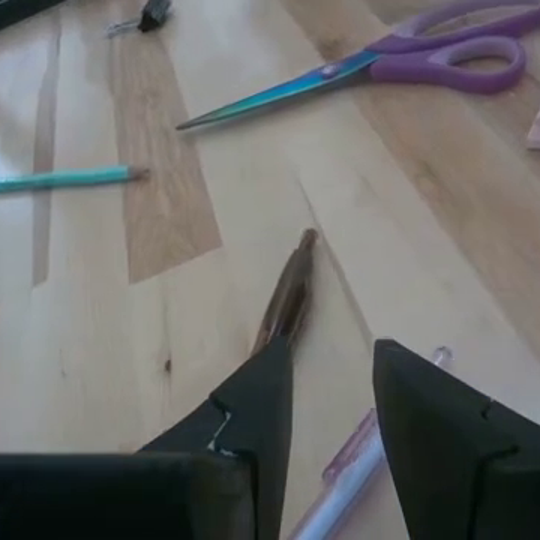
Which way, up or down in the image, would the dark brown pen near 288,308 have to slide to end up at the pink pen near 348,473?
A. up
B. down

B

To reach the teal pen near 95,177, which way would the scissors need to slide across the image, right or left?
A. left
B. right

A

In the picture, is the teal pen near 95,177 further left or further right than the dark brown pen near 288,308?
A. right
B. left

B

in the frame, does the pink pen near 348,473 sit left or right of the teal pen near 95,177?
A. right
B. left

A

For moving the dark brown pen near 288,308 to the teal pen near 95,177, state the direction in the image: up or down.
A. up
B. down

A

In the image, to move the scissors to the dark brown pen near 288,308, is the direction down or up?
A. down
B. up

A

